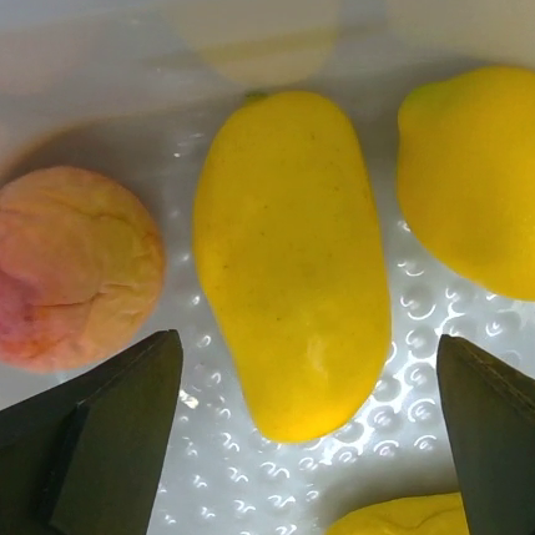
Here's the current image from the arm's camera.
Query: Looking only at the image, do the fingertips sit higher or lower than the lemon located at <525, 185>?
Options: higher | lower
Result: lower
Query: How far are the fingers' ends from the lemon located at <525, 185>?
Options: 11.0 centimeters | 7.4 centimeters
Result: 7.4 centimeters
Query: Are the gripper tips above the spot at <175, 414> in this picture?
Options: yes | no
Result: yes
